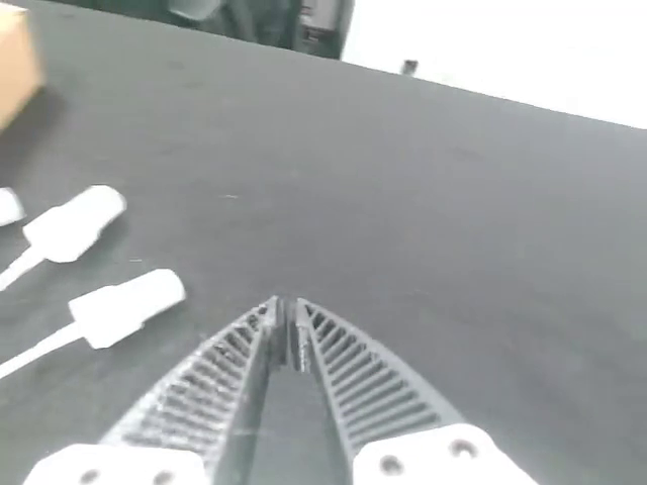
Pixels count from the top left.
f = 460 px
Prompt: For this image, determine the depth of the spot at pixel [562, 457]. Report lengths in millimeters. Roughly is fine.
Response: roughly 220 mm

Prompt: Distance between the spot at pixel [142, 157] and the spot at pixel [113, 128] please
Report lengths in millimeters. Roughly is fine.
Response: roughly 31 mm

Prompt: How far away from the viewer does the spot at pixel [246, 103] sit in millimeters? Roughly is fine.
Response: roughly 339 mm

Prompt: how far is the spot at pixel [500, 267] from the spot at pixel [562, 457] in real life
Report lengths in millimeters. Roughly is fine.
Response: roughly 111 mm

